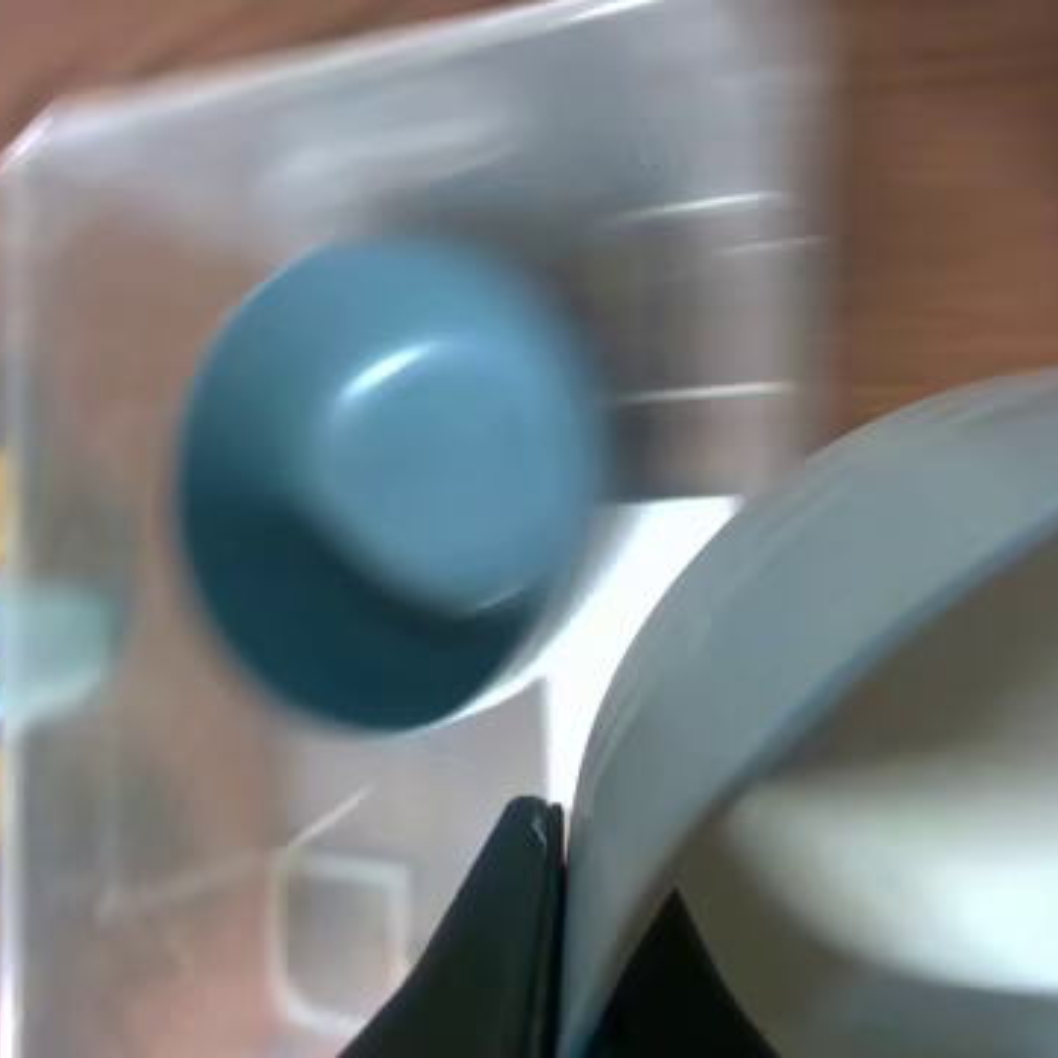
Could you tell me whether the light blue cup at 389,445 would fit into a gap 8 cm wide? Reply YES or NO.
NO
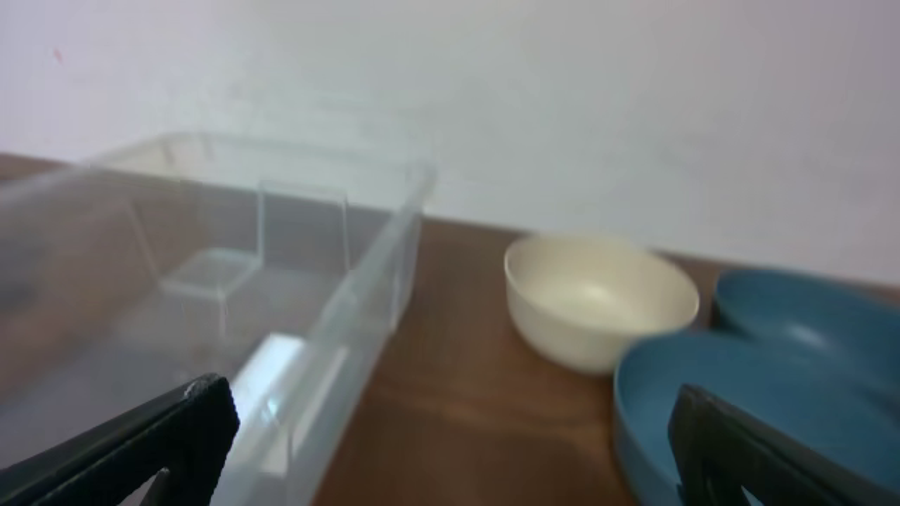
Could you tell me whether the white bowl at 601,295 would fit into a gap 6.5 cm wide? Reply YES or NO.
NO
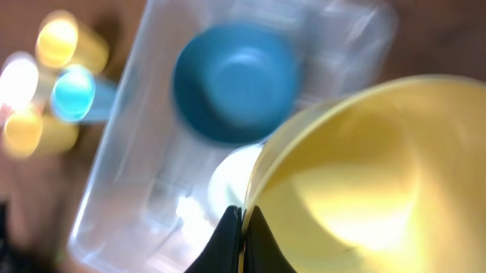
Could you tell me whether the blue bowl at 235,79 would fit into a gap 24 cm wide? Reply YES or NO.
YES
